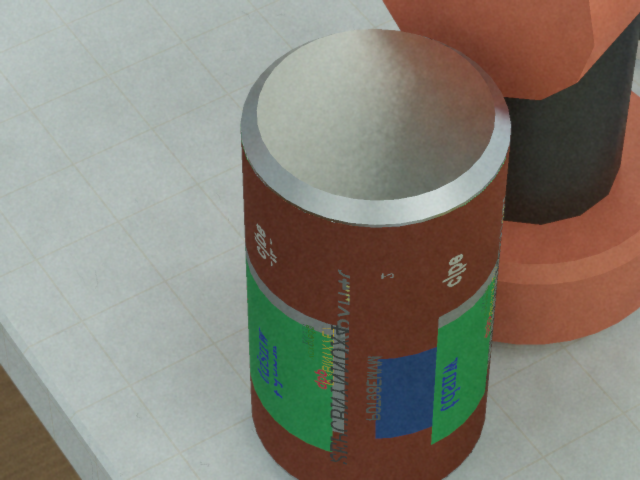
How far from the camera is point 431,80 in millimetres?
568

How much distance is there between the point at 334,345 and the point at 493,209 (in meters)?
0.054

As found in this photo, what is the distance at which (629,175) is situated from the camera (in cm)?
66.5

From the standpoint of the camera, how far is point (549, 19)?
570mm

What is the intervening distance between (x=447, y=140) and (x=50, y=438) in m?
1.041

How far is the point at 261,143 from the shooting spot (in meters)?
0.555

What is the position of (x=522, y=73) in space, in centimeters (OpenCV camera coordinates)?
(5.2, -4.2, 58.9)

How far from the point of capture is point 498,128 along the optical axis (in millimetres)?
559

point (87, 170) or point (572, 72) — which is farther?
point (87, 170)

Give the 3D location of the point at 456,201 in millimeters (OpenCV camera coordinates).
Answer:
(32, -9, 546)

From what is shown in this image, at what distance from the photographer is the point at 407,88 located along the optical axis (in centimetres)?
56.6

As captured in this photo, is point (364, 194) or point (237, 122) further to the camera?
point (237, 122)

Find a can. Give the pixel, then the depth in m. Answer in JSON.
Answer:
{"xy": [372, 254], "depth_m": 0.550}

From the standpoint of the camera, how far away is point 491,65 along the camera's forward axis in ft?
1.950

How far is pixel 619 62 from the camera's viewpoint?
617 millimetres

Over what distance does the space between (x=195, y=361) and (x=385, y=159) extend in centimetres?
13.7

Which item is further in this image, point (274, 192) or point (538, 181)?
point (538, 181)

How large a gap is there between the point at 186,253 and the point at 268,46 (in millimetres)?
92
